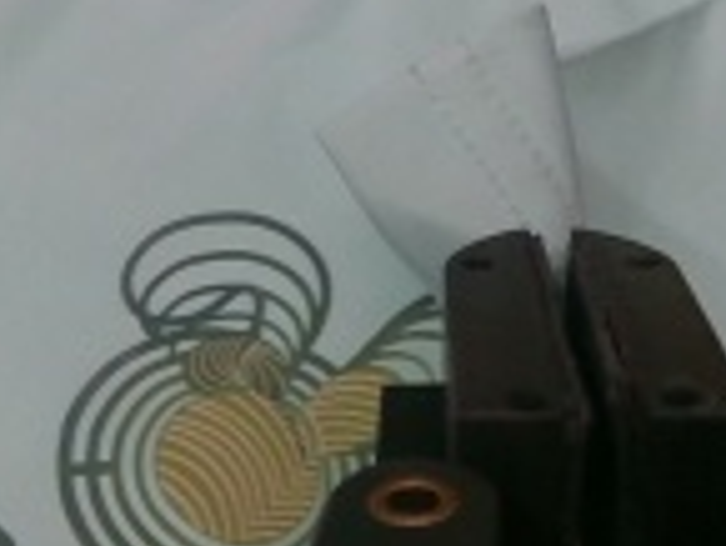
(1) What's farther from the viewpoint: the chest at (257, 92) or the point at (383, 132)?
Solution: the chest at (257, 92)
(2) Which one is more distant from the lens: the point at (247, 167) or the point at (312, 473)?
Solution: the point at (247, 167)
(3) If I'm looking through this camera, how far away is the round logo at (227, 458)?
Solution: 6.5 inches
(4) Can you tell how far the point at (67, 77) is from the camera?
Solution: 7.8 inches
